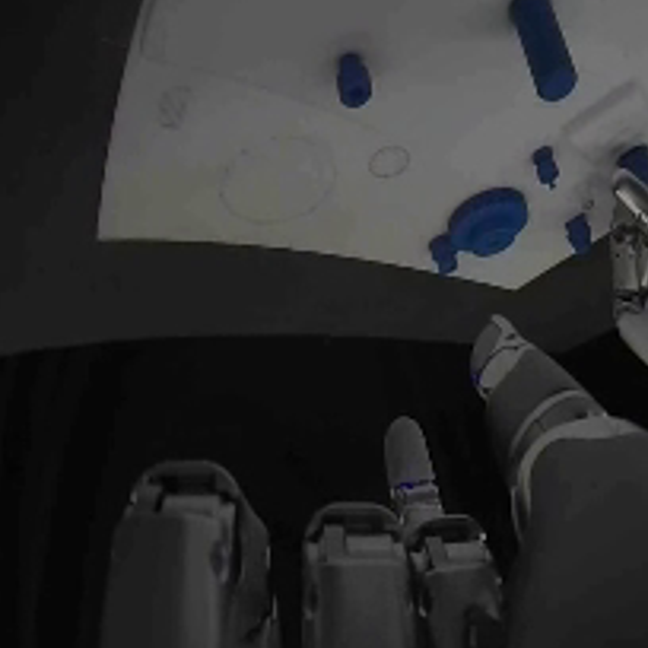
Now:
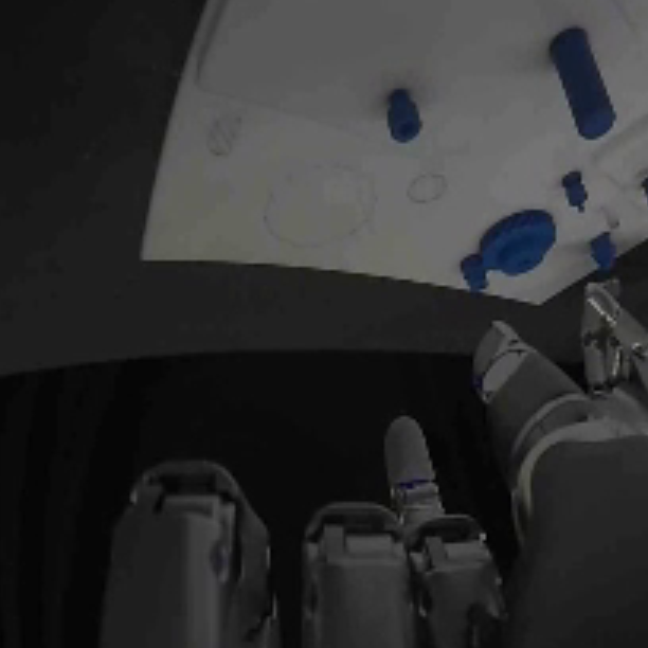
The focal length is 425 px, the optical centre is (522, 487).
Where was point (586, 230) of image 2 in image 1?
[559, 210]
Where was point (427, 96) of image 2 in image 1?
[381, 62]
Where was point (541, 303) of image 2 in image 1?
[516, 288]
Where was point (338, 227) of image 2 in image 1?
[298, 203]
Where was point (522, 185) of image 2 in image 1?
[489, 160]
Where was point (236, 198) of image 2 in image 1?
[192, 173]
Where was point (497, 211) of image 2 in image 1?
[464, 188]
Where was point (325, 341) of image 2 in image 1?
[293, 325]
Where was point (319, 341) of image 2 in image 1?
[286, 325]
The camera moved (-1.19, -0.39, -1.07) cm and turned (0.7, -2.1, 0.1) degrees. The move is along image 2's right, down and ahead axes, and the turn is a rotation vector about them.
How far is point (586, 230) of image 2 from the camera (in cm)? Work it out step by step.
In image 1: (559, 210)
Lens distortion: too large to triangulate
Depth ≈ 33.3 cm
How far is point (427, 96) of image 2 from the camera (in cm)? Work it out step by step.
In image 1: (381, 62)
Lens distortion: too large to triangulate
Depth ≈ 14.4 cm
